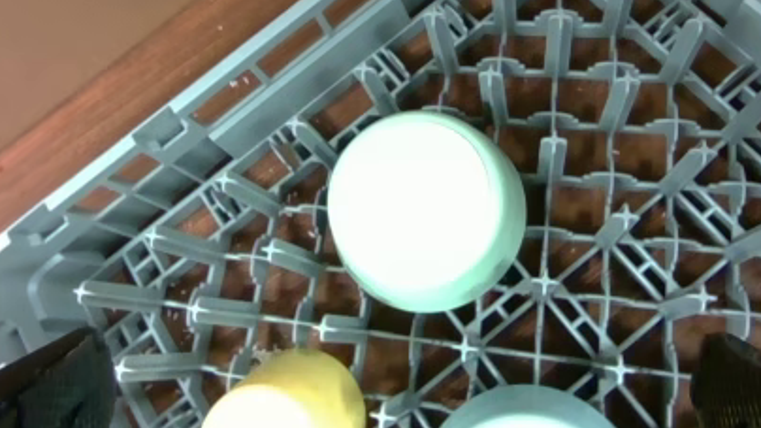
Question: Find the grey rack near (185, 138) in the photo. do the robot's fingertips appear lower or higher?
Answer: Lower

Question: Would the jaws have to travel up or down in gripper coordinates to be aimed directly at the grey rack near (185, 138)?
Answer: Down

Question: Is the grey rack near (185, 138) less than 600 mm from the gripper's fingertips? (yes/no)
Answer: Yes

